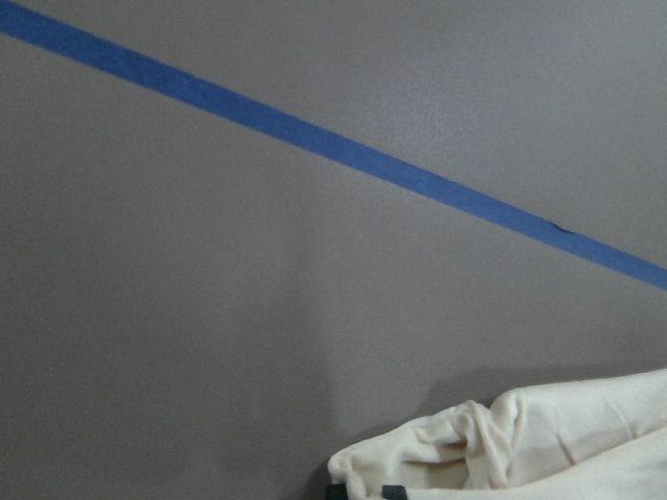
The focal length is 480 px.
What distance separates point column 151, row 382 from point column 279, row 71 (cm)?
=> Approx. 11.3 centimeters.
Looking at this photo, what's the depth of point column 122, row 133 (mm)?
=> Approx. 151 millimeters.
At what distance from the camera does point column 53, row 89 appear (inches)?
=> Approx. 5.7 inches.
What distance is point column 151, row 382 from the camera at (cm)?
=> Approx. 14.5 centimeters.
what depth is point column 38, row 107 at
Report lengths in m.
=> Approx. 0.143 meters.
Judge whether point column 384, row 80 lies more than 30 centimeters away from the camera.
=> No.
